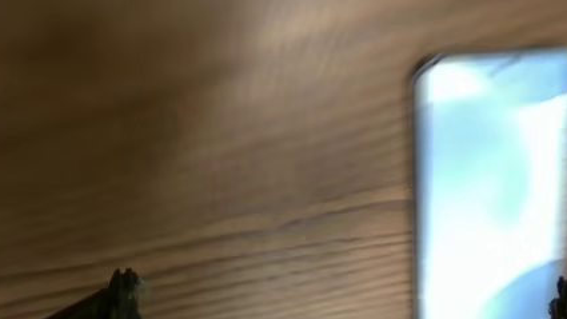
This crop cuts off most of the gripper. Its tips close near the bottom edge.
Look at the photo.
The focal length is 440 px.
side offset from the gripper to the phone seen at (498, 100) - 0.06 m right
